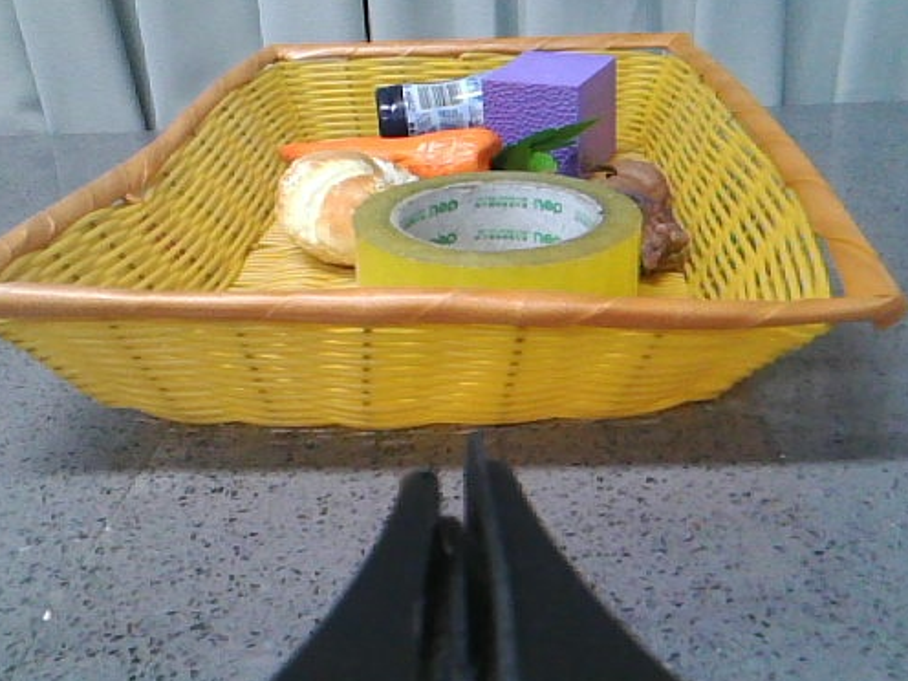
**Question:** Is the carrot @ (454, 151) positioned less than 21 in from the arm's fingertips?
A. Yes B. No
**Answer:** A

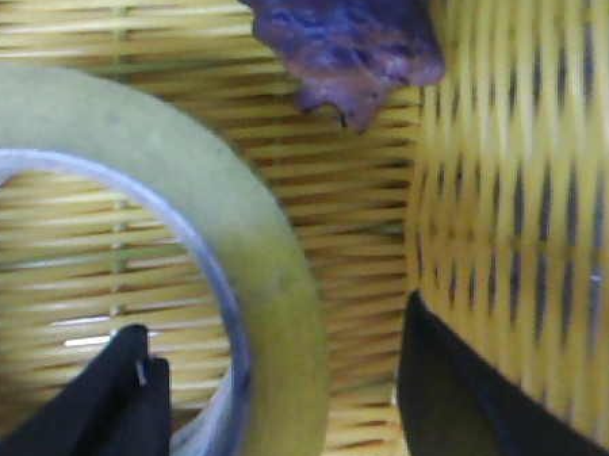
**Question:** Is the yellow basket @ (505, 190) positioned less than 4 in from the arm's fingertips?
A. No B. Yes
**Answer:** B

